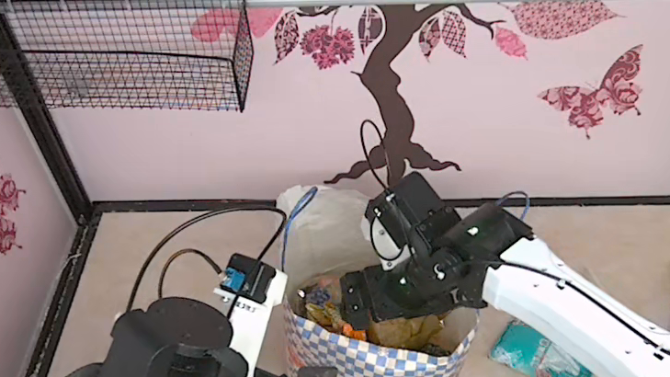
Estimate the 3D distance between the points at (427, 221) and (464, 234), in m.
0.06
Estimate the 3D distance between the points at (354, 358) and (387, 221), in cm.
17.0
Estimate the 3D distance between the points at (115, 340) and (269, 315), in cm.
14.1
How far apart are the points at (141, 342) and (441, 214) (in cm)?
35.8
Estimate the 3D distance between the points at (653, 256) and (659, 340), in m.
0.69
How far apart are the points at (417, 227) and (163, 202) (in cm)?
73.6
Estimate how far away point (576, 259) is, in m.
1.16
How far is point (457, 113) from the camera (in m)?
1.15
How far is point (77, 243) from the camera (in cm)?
125.9
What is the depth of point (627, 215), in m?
1.22
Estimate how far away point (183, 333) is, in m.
0.42
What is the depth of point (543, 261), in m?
0.59
